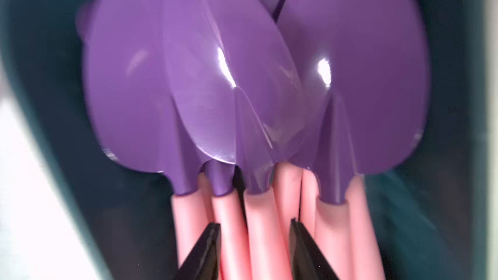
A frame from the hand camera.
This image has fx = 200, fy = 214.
What lateral correction lines the TCP up with the dark blue storage box @ (48, 68)? Write numbers in words.
left: nine centimetres

Would the gripper still be short of the dark blue storage box @ (48, 68) after advancing 4 centimetres in the direction it points?
no

Using the camera on the wrist, should the hand be nudged up or down to point right at the dark blue storage box @ (48, 68)?
up

